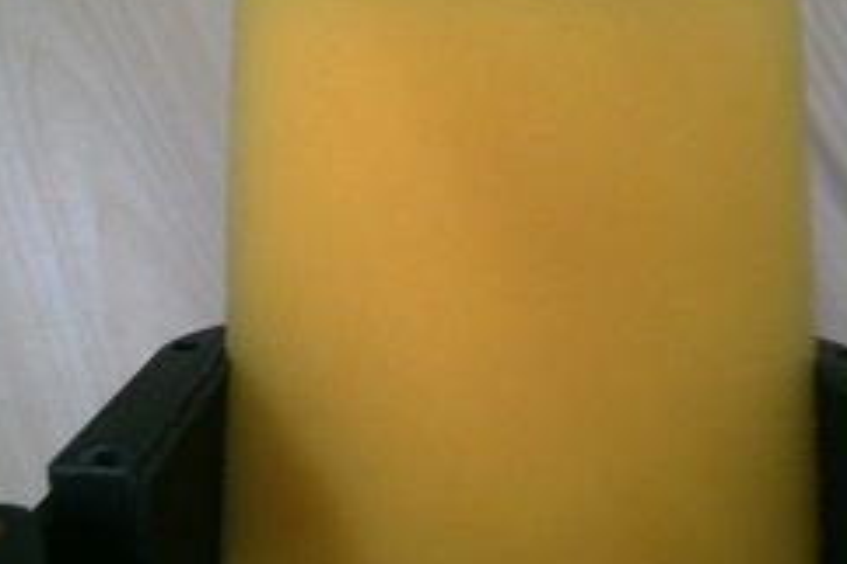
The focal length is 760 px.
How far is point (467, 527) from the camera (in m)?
0.084
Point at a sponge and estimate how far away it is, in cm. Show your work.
Location: (512, 352)
Edge pixels: (232, 348), (810, 348)
Size in pixels = 810 − 232 = 578 px
True size ≈ 6.6 cm
Depth = focal length × true size / size in pixels = 760 × 6.6 / 578 = 8.7 cm
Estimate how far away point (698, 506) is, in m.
0.084
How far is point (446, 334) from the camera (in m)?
0.086
